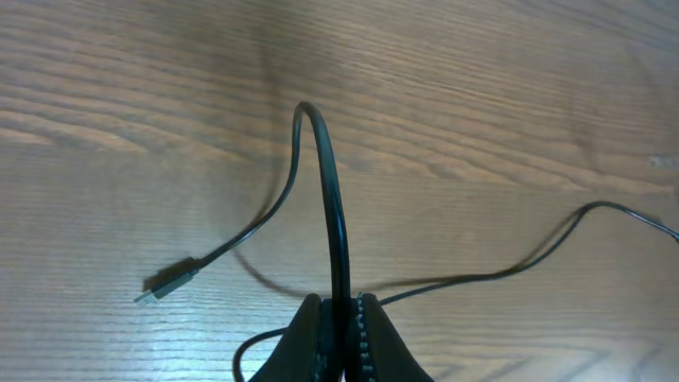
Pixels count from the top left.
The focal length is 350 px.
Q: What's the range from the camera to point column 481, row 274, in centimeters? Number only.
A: 34.2
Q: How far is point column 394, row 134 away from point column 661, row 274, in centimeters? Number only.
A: 38.6
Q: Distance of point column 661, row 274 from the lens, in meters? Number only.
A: 0.416
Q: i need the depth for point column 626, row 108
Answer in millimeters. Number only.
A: 412
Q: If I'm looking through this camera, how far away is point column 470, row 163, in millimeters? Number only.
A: 344
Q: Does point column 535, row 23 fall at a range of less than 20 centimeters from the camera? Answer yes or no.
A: No
